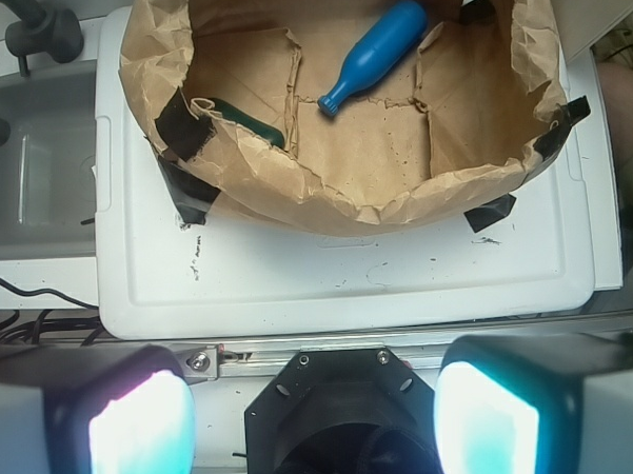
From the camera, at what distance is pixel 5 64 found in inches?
12.15

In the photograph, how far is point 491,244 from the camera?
0.920 ft

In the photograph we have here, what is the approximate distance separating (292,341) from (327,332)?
2.9 centimetres

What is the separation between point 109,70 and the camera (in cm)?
29.1

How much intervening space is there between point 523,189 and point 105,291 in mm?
355

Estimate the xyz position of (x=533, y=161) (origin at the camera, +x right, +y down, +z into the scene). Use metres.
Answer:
(0.099, -0.034, 0.158)

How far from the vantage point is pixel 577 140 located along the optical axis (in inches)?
11.37

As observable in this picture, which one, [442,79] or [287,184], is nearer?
[287,184]

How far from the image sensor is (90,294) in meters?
0.28

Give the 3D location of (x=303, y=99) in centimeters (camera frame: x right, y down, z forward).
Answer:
(-1.0, -11.3, 28.5)

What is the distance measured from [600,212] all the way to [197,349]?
35.3 centimetres

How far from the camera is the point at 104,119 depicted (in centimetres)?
28.5

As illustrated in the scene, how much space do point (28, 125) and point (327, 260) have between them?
0.36 m

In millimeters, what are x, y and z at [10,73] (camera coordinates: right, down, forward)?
(-309, -167, 309)

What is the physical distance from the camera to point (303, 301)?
10.78 inches

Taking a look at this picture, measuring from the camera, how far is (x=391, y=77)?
0.950 ft

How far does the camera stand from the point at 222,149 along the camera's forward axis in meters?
0.16

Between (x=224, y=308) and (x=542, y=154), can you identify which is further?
(x=224, y=308)

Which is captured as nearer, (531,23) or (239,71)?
(531,23)

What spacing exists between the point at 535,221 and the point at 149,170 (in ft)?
1.05

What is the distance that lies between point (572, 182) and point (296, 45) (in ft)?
0.84
